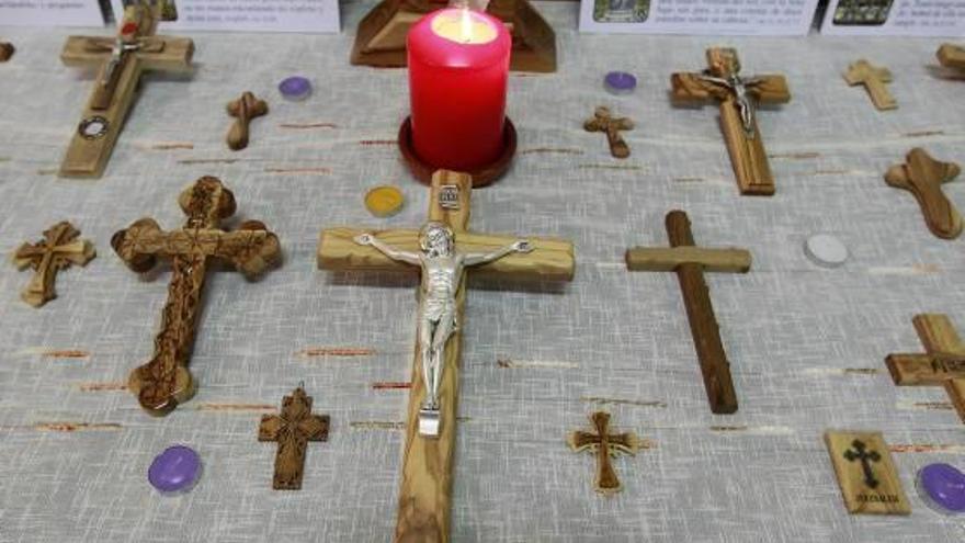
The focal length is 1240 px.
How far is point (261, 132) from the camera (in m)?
1.246
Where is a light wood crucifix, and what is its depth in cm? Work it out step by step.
Pixel: (736, 112)
Endpoints: (707, 49), (771, 194)
Apparent span = sqrt((771 - 707)**2 + (194 - 49)**2) = 158 px
Real span ~ 16.1 cm
Depth = focal length * real span / apparent span = 1240 * 16.1 / 158 = 126.4 cm
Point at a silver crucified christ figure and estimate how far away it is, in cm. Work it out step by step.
Pixel: (438, 301)
Endpoints: (427, 434), (442, 224)
Apparent span = sqrt((442 - 427)**2 + (434 - 224)**2) = 211 px
Real span ~ 17.7 cm
Depth = focal length * real span / apparent span = 1240 * 17.7 / 211 = 104.0 cm
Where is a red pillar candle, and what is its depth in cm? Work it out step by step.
Pixel: (458, 88)
Endpoints: (457, 169), (458, 8)
Apparent span = sqrt((458 - 457)**2 + (169 - 8)**2) = 161 px
Real span ~ 14.5 cm
Depth = focal length * real span / apparent span = 1240 * 14.5 / 161 = 111.7 cm
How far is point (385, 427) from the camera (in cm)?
102.9
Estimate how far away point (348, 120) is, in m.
1.265
